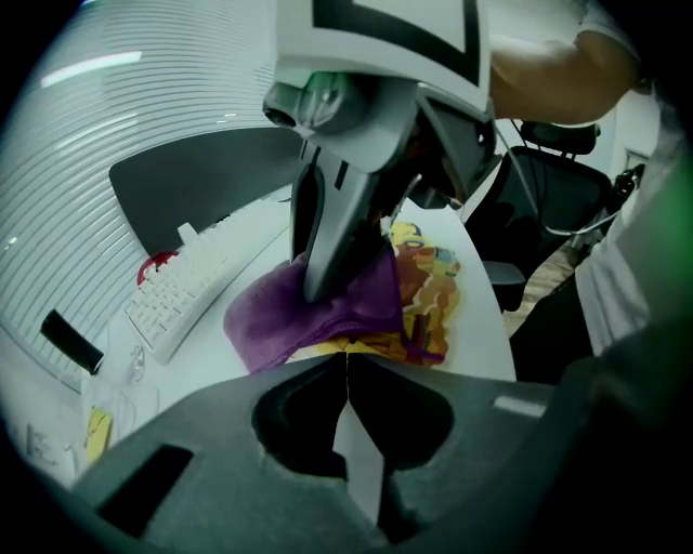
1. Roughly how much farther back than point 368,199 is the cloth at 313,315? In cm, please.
5.2
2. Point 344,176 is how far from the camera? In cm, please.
7.0
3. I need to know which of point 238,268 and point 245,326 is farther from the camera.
point 238,268
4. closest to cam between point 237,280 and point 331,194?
point 331,194
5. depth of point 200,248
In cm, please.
19.6
